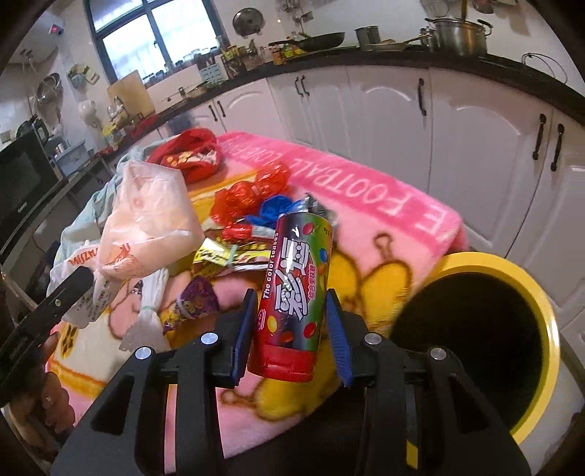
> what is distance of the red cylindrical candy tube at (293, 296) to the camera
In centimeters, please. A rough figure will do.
9cm
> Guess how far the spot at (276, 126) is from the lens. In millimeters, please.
1519mm
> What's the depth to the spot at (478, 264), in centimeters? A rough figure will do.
21cm
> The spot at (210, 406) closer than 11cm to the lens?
yes
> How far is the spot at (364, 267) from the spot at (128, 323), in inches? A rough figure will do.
12in
